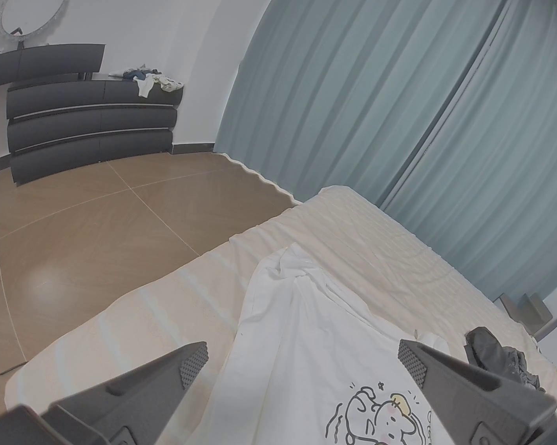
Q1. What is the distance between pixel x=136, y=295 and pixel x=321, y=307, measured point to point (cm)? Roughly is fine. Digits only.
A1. 32

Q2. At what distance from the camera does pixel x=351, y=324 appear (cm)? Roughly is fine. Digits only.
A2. 36

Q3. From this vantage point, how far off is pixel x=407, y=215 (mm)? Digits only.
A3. 1271

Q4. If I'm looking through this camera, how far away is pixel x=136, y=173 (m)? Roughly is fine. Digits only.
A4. 1.22

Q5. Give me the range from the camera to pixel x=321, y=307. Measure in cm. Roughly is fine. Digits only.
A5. 37

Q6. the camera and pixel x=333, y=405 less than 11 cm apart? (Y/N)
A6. N

